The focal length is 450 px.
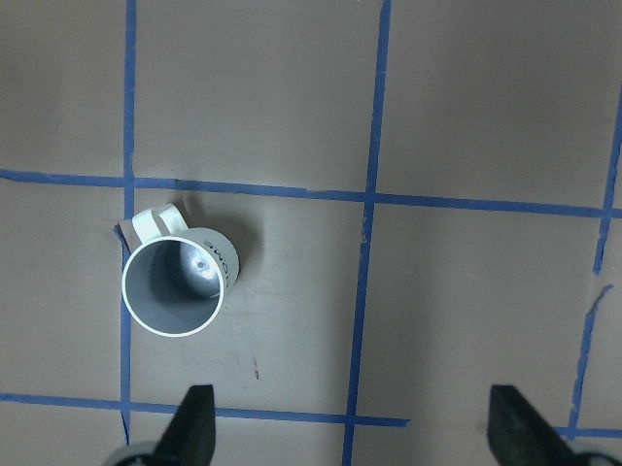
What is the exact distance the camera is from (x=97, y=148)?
0.443 meters

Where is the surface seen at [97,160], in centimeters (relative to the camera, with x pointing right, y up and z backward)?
(-21.5, 7.1, -44.4)

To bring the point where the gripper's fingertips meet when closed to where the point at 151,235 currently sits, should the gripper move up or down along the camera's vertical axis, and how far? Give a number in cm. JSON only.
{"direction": "up", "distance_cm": 5.6}

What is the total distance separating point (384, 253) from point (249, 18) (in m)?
0.263

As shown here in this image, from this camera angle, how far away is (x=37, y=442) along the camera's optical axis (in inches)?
19.12

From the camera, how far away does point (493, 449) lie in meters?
0.143

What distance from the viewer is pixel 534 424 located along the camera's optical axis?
119 millimetres

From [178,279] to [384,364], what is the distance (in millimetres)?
232

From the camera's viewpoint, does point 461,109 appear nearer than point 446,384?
Yes

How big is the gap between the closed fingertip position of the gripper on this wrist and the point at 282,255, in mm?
304

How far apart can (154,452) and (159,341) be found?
386 millimetres

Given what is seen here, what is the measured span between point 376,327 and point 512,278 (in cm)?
14.9

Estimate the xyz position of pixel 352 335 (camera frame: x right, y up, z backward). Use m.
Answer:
(0.039, -0.108, -0.471)

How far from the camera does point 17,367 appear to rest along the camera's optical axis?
18.66 inches

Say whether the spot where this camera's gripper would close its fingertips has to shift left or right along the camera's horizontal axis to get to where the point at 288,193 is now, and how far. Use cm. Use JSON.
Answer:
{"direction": "left", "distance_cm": 3.9}

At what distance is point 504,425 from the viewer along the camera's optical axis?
13.3 centimetres

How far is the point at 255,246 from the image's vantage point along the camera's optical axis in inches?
18.01

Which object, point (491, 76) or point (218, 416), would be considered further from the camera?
point (218, 416)

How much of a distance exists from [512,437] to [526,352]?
0.390 metres

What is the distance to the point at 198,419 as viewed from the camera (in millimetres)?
126

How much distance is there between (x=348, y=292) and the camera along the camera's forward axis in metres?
0.464

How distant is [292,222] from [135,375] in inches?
9.18

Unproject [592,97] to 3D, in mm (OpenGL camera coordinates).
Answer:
(271, 132, -437)

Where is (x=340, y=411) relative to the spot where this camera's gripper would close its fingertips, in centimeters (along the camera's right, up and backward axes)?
(1.5, -13.4, -32.2)
